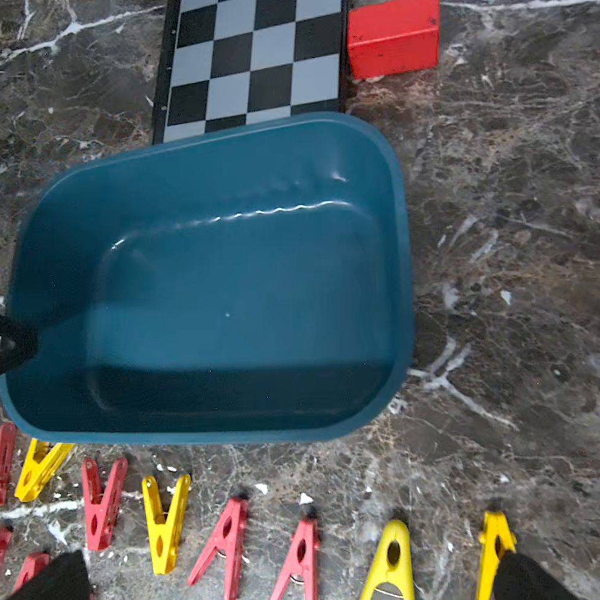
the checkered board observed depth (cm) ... 30
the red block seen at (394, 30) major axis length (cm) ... 6
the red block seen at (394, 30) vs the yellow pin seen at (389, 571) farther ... red block
